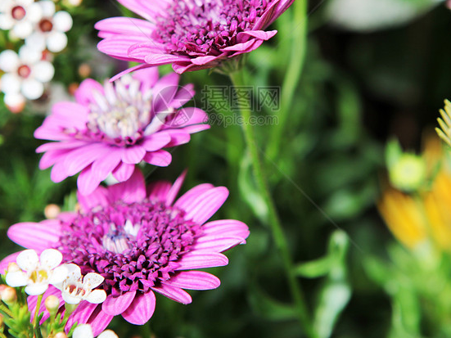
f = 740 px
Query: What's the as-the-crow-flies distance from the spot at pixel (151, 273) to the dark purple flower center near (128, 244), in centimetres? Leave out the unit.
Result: 0.8
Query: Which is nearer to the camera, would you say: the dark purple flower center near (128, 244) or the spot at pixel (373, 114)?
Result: dark purple flower center near (128, 244)
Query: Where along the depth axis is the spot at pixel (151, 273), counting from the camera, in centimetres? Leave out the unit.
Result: 15.1
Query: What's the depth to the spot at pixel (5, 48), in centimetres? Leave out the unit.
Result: 18.8
